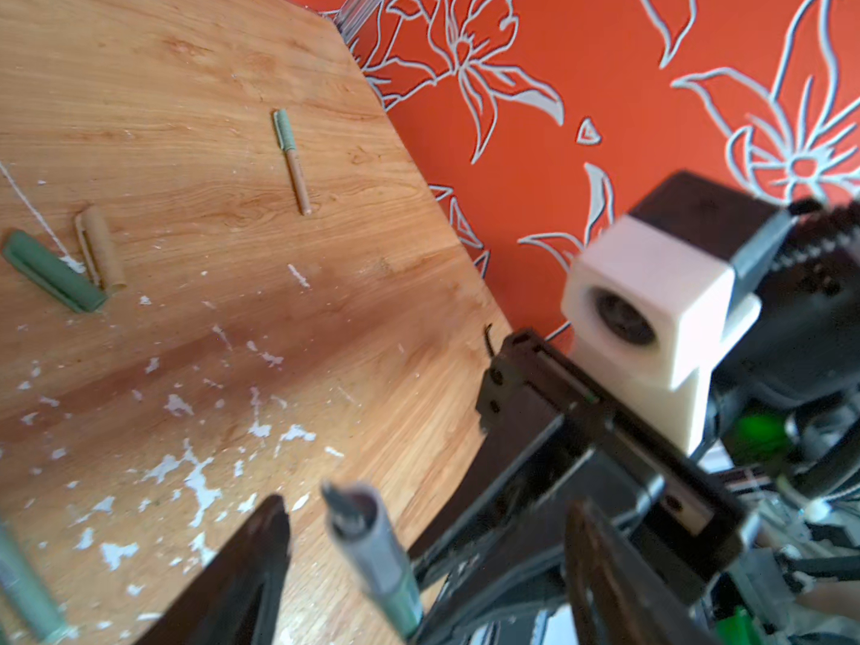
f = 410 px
1. What's the lateral misalignment of the tan cap at (101, 248) relative to the jaws? No need to be exact.
211mm to the left, roughly.
2. Which way is the green cap at (53, 271) from the fingertips, left or right, and how far? No need to be exact.
Close to 217mm to the left.
3. How far must I push the gripper forward so the fingertips line up with the tan cap at (101, 248)? No need to be exact.
Approximately 190mm.
